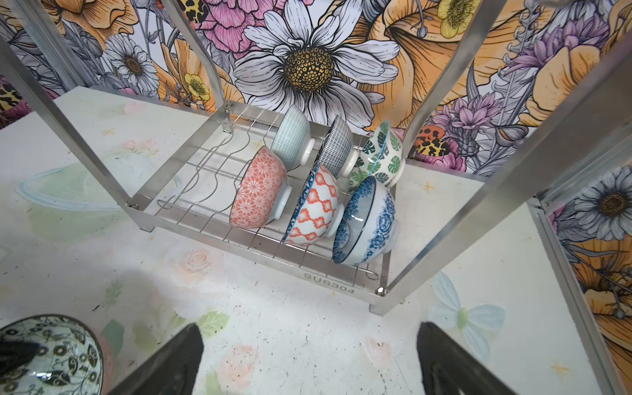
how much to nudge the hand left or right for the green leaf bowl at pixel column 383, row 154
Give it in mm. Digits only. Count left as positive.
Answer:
-107
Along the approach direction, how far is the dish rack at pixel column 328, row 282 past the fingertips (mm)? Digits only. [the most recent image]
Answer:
147
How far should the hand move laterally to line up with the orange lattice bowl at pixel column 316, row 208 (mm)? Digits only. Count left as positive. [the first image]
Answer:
-11
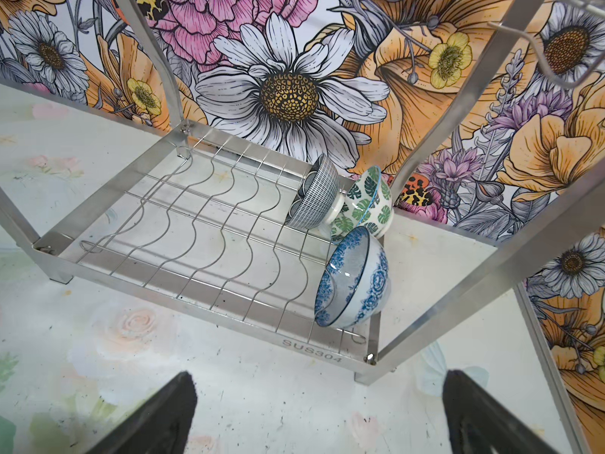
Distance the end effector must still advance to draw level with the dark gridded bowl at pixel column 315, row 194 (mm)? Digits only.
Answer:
259
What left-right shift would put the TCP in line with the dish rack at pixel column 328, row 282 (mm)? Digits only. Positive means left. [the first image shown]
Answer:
-26
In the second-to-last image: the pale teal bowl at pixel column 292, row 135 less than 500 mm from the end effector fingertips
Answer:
Yes
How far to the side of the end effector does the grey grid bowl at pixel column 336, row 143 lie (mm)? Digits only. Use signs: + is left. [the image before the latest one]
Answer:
-45
